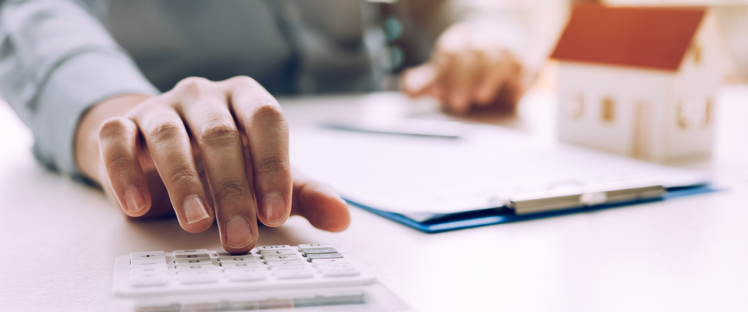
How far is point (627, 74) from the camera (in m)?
0.611
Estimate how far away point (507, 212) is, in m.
0.399
